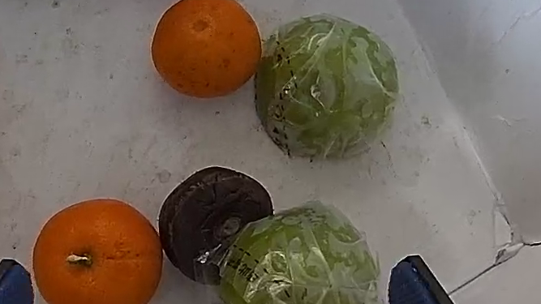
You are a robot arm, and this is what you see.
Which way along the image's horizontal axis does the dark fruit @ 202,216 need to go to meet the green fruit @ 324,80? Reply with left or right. right
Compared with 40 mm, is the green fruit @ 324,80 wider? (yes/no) yes
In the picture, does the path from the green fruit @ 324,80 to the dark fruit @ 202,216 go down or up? down
